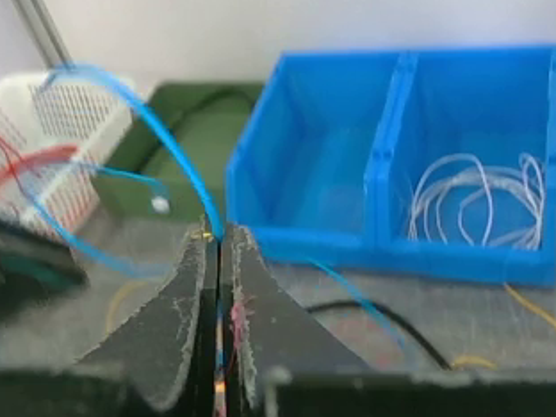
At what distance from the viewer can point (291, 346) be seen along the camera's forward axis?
0.282ft

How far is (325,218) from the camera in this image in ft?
2.52

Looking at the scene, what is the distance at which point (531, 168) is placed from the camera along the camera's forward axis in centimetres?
73.3

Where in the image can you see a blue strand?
[145, 111]

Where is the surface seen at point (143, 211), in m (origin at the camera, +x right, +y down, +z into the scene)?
(-0.160, 0.003, 0.821)

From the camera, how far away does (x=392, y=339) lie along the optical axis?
2.128ft

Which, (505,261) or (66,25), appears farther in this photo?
(66,25)

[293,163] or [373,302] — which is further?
[293,163]

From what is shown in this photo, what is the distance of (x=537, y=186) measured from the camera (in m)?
0.71

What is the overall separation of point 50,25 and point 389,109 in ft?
1.88

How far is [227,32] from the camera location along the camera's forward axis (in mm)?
880

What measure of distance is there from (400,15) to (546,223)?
29.2 cm

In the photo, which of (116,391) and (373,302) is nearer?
(116,391)

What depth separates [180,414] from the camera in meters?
0.04

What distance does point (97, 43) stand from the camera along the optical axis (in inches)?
39.24

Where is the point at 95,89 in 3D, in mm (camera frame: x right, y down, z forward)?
(-242, -157, 899)

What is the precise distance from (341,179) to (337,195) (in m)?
0.03

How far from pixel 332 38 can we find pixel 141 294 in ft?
1.21
